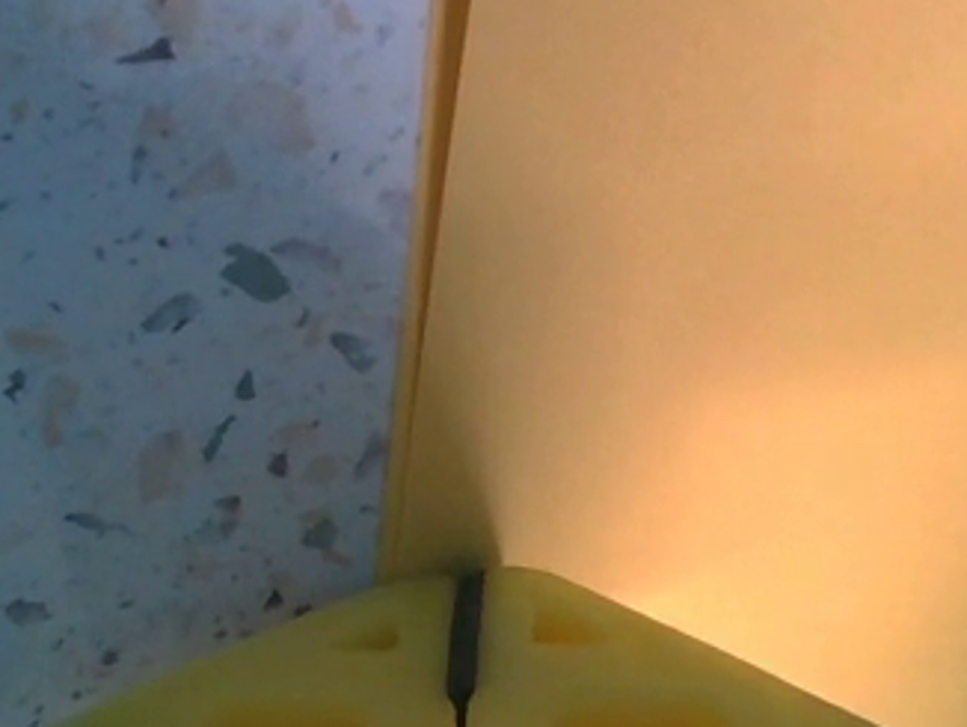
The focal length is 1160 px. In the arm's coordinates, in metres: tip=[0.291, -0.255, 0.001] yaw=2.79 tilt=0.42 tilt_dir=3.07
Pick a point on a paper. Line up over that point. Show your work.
Paper: pixel (915, 105)
Spot straight below the gripper: (460, 630)
Gap right in the picture ~ 0.038 m
Gap up in the picture ~ 0.039 m
Picture right, in the arm's axes = (cos(yaw), sin(yaw)) = (cos(2.79), sin(2.79)) = (-0.939, 0.344)
Picture up, in the arm's axes = (-sin(yaw), cos(yaw)) = (-0.344, -0.939)
Move = gap right * picture right + gap up * picture up = 0.038 * (-0.939, 0.344) + 0.039 * (-0.344, -0.939) = (-0.049, -0.024) m
Target = tip + move = (0.291, -0.255) + (-0.049, -0.024) = (0.242, -0.279) m
Distance to move = sqrt((-0.049)**2 + (-0.024)**2) = 0.055 m
Lined up before moving (within 0.02 m)? 0.055 >= 0.02, so no
